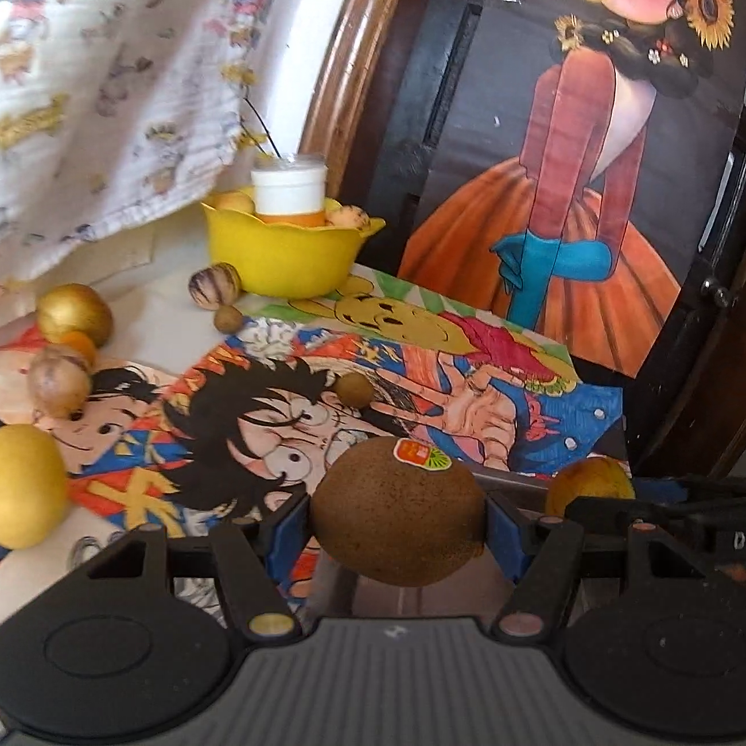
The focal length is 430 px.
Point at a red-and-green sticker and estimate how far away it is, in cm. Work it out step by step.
Position in the image: (420, 455)
Edge pixels: (394, 446), (451, 465)
Apparent size = sqrt((451 - 394)^2 + (465 - 446)^2) = 60 px
Actual size: about 1.9 cm
Depth = focal length * actual size / apparent size = 430 * 1.9 / 60 = 13.6 cm
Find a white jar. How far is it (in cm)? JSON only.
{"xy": [288, 186], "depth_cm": 40.0}
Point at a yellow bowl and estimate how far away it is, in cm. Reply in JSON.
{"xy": [284, 252], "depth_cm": 40.3}
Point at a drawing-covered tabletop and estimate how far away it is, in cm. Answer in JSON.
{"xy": [146, 442], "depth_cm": 22.8}
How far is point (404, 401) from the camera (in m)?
0.350
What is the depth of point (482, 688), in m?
0.046
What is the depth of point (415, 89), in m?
0.643
